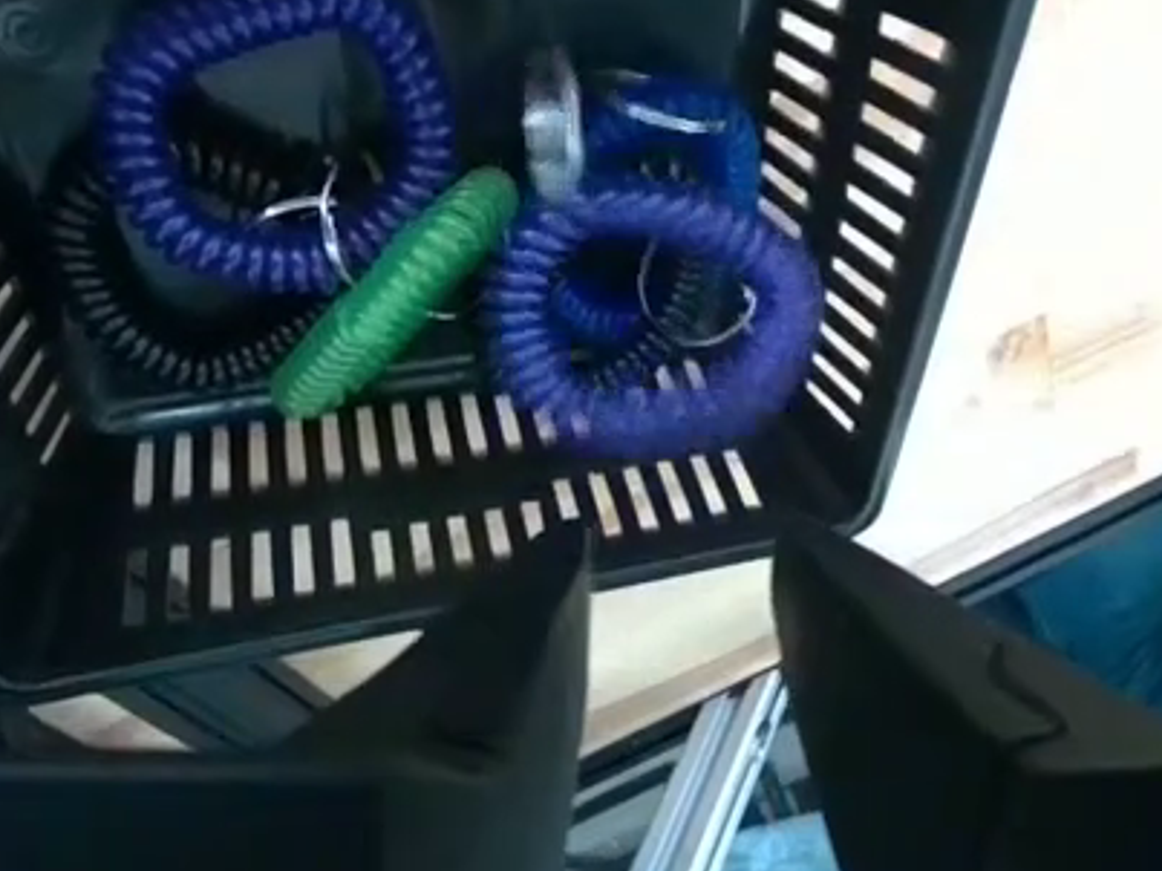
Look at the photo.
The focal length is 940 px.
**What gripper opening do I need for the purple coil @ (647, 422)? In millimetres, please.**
55

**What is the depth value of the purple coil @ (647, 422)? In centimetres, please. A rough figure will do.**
17

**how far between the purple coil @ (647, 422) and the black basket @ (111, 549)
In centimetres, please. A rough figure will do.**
10

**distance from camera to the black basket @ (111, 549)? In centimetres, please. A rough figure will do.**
16

